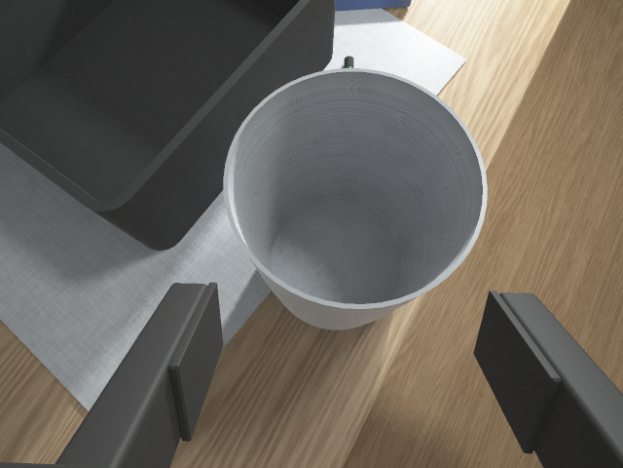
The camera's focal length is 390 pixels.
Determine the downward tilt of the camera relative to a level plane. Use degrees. approx. 72°
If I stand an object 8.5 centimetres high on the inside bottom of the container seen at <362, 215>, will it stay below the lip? yes
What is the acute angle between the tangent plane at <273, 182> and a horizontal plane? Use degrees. approx. 89°
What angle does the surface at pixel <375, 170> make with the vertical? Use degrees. approx. 1°
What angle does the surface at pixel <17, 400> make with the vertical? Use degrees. approx. 90°
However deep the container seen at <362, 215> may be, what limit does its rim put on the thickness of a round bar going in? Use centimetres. approx. 12.9 centimetres
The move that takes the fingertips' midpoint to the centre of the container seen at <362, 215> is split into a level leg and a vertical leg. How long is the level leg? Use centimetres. approx. 7.7 centimetres
